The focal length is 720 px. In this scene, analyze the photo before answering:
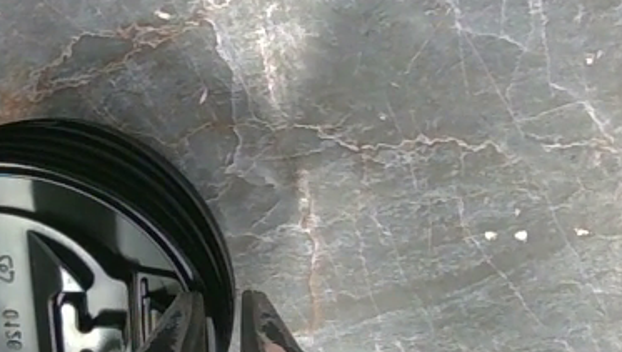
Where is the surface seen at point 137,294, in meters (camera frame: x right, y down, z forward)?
(-0.037, 0.025, 0.149)

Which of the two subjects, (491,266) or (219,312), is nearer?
(219,312)

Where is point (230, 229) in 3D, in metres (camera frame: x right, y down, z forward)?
(-0.022, 0.015, 0.193)

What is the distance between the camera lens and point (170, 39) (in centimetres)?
17.5

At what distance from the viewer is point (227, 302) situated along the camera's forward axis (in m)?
0.16

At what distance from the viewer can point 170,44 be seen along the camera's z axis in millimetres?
175

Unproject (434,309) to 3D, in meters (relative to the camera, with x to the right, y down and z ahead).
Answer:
(0.032, 0.036, 0.195)

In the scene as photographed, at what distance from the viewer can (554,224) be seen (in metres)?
0.18

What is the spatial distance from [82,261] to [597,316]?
0.423ft

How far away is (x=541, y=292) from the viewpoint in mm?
189

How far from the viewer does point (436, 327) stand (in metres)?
0.20

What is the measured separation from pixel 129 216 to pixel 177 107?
0.159 feet

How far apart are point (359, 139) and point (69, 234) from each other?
0.07 metres

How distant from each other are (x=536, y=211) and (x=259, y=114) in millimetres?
71

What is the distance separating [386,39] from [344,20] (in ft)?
0.03

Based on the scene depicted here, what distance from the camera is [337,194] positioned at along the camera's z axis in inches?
7.29

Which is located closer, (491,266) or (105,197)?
(105,197)

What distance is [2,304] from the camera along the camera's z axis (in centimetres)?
14.9

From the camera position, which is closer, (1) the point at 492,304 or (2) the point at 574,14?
(2) the point at 574,14

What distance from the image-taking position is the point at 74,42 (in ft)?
0.58

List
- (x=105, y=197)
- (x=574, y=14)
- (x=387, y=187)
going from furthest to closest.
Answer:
(x=387, y=187) → (x=574, y=14) → (x=105, y=197)

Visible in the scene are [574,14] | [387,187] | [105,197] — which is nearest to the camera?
[105,197]

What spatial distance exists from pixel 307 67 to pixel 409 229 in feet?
0.16
